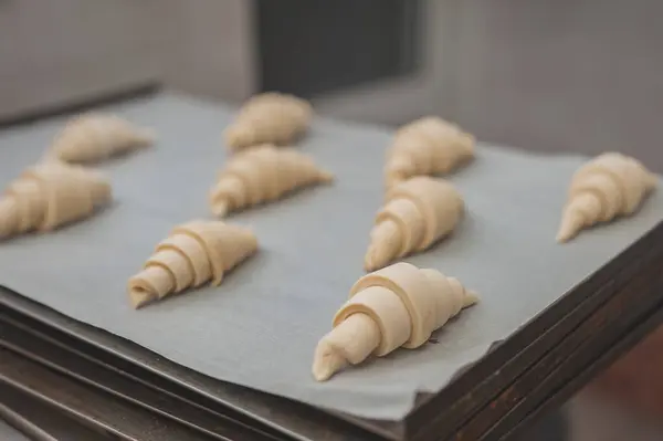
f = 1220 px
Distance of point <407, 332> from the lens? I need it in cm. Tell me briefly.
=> The estimated depth of point <407, 332> from the camera is 84.6 cm.
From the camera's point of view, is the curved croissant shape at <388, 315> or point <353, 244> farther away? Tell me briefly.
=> Of point <353, 244> and the curved croissant shape at <388, 315>, the camera is farther from point <353, 244>.
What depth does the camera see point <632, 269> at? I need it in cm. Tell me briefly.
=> The distance from the camera to point <632, 269> is 97.2 cm.
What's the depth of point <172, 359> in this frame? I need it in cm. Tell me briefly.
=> Relative to the camera, point <172, 359> sits at a depth of 86.2 cm.
